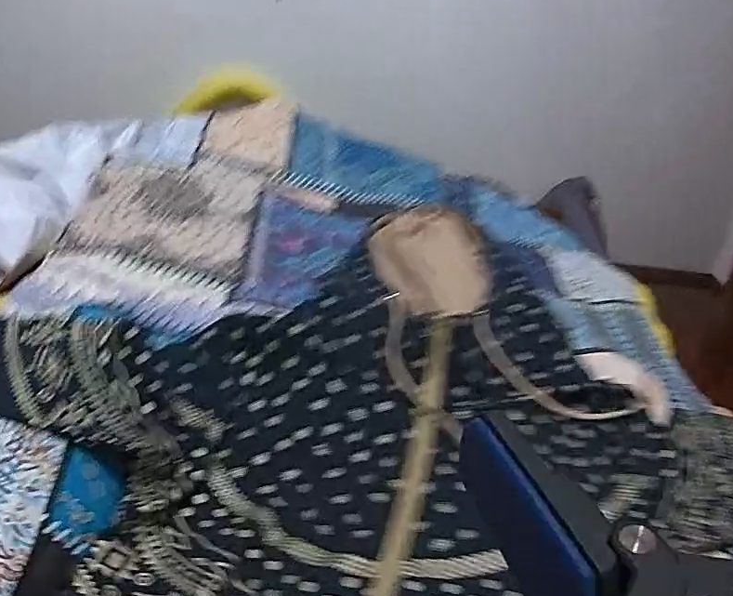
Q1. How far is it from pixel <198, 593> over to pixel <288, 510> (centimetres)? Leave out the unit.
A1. 10.2

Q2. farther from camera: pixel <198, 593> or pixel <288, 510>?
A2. pixel <288, 510>

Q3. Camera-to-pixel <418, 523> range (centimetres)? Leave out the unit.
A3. 39.2

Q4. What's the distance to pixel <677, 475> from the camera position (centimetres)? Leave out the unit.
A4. 45.0

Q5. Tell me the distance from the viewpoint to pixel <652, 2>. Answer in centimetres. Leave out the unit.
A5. 157.6

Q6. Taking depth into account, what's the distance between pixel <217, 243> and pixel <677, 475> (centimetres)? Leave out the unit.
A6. 57.1

